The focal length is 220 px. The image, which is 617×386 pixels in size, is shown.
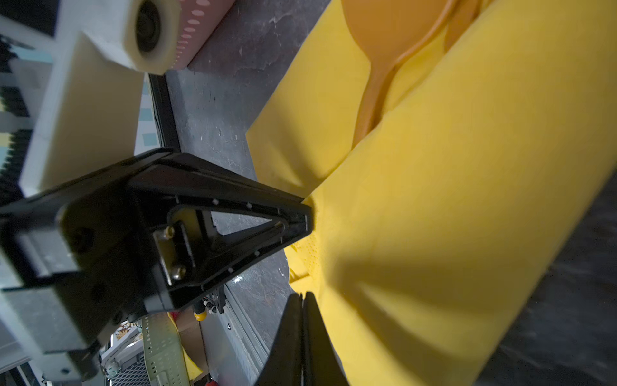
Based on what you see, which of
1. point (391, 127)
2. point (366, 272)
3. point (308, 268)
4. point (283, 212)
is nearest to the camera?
point (391, 127)

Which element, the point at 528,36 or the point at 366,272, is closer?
the point at 528,36

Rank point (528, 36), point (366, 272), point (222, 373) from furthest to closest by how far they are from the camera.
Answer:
point (222, 373), point (366, 272), point (528, 36)

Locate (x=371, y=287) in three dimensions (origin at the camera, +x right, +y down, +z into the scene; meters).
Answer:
(0.026, 0.037, 0.092)

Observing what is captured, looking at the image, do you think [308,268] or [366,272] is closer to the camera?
[366,272]

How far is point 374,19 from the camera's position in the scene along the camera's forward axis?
0.070 metres

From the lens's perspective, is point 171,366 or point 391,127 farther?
point 171,366

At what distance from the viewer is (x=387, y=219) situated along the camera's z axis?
0.268 ft

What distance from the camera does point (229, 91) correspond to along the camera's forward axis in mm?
194

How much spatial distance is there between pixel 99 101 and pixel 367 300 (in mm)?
135

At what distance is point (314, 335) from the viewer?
71 millimetres

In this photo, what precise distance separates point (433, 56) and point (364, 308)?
91 millimetres

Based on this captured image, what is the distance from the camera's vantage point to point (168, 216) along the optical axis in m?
0.092

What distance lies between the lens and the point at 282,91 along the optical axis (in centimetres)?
12.8

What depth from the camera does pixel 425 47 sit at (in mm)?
63

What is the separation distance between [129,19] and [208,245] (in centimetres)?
10.2

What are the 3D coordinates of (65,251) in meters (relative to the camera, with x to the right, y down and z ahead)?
(-0.074, 0.017, 0.064)

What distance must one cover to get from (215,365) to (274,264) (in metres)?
0.572

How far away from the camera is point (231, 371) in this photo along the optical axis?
42.7 cm

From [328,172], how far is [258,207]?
0.039 meters

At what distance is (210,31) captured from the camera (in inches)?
7.30

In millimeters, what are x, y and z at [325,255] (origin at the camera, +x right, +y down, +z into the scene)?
(8, 30, 112)

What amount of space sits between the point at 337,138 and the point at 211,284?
0.095 metres
